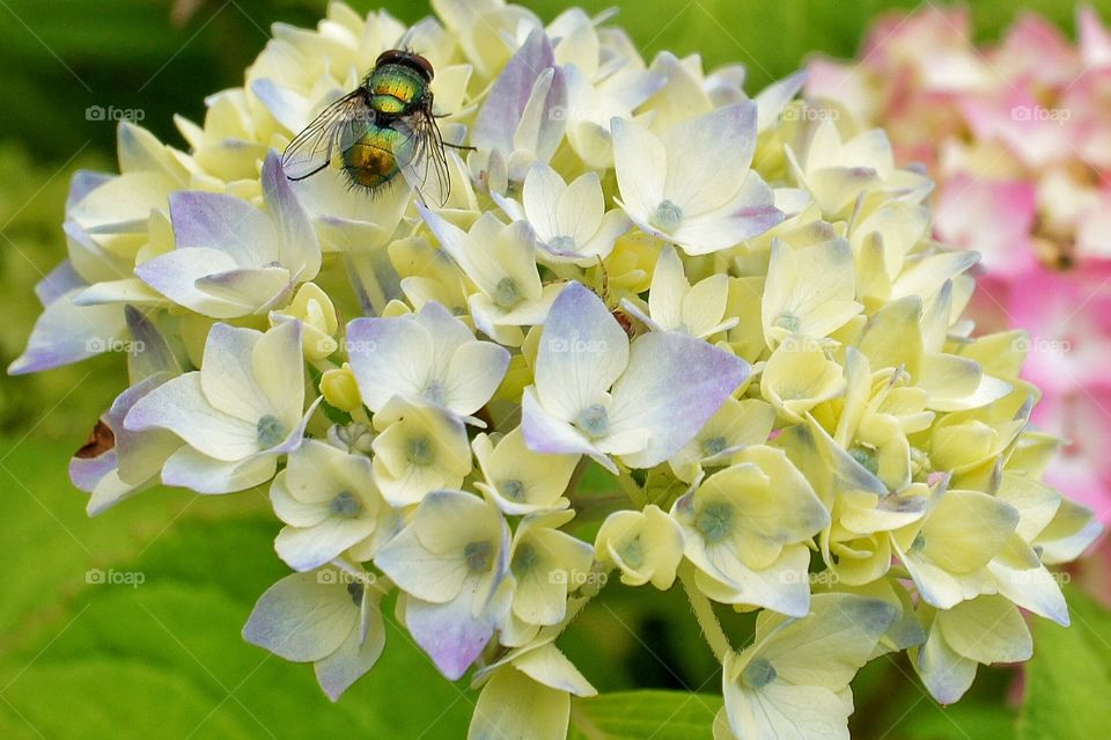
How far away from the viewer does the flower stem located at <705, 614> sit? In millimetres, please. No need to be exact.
approx. 145 mm
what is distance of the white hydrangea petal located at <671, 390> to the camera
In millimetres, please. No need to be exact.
approx. 140 mm
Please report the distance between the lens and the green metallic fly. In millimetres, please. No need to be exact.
approx. 151 mm
